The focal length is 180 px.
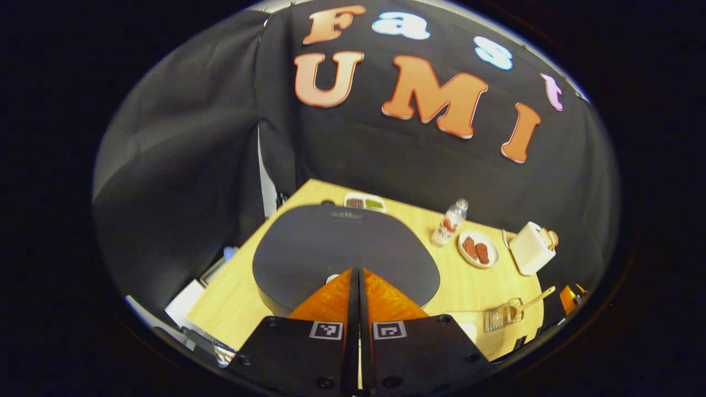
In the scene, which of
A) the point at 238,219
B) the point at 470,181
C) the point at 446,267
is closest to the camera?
the point at 446,267

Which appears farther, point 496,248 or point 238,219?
point 238,219

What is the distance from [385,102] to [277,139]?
57.0 centimetres

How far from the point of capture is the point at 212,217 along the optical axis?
668 millimetres

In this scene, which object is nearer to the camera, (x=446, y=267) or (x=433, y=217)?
(x=446, y=267)

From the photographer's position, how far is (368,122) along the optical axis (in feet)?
1.956

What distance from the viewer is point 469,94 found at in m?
0.396

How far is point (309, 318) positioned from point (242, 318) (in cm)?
33.4

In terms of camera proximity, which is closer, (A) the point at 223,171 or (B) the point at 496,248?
(B) the point at 496,248

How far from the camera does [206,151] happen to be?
0.515 metres

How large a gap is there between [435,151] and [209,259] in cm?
126.4

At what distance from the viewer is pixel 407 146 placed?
0.605m

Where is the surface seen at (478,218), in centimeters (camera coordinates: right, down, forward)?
(58.1, 8.1, 66.5)

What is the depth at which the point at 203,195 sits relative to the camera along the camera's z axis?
57.8 centimetres

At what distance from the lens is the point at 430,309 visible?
0.330 metres

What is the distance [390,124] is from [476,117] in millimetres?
330

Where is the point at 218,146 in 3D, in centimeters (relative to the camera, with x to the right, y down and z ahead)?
(-58.9, -27.8, 57.0)

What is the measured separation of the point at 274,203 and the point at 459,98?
1158 millimetres

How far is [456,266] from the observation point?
1.512 feet

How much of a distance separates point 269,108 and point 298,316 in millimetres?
928

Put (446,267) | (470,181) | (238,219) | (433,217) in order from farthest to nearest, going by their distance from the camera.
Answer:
(238,219) → (433,217) → (470,181) → (446,267)

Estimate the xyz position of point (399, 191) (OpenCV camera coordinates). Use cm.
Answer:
(19.7, -5.4, 73.5)

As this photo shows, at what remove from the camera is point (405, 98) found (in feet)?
1.618
